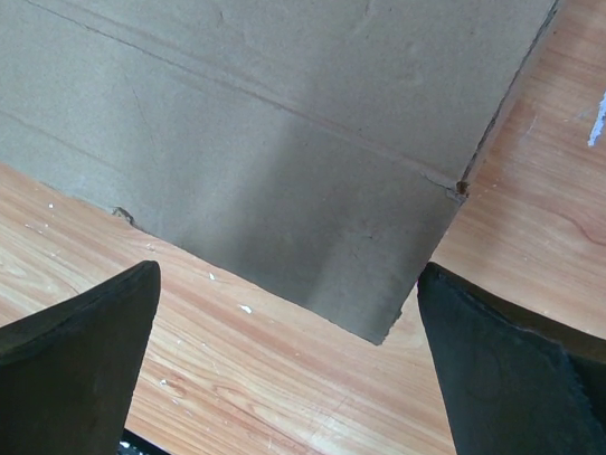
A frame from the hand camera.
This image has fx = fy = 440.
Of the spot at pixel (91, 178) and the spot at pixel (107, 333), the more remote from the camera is the spot at pixel (91, 178).
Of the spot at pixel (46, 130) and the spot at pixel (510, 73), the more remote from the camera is the spot at pixel (46, 130).
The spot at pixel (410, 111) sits 12 cm from the camera.
